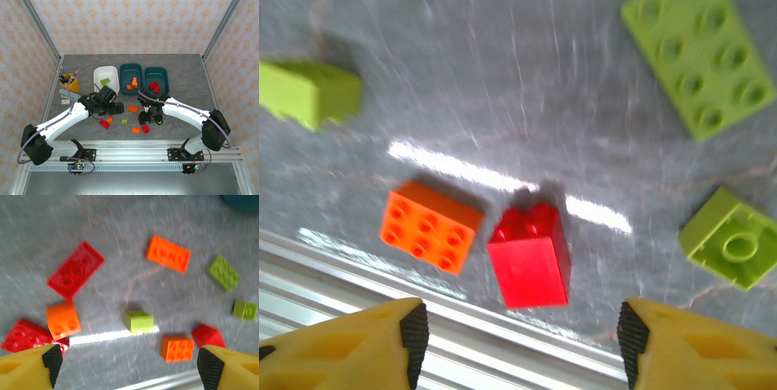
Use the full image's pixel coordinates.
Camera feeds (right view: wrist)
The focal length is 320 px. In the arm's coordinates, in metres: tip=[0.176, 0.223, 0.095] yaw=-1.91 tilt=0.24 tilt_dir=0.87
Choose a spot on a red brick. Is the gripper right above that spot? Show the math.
Red brick: at (528, 256)
Going straight down, the gripper lands at: (549, 227)
Offset right in the image ≈ -0.008 m
Offset up in the image ≈ -0.012 m
Image right, in the arm's axes = (cos(yaw), sin(yaw)) = (cos(-1.91), sin(-1.91)) = (-0.333, -0.943)
Image up, in the arm's axes = (-sin(yaw), cos(yaw)) = (0.943, -0.333)
Move = offset right × image right + offset up × image up = -0.008 × (-0.333, -0.943) + (-0.012) × (0.943, -0.333) = (-0.009, 0.012) m
Target = tip + move = (0.176, 0.223) + (-0.009, 0.012) = (0.167, 0.235) m
Distance to move = √((-0.009)² + 0.012²) = 0.015 m
Lined up (within 0.02 m)? 0.015 < 0.02, so yes
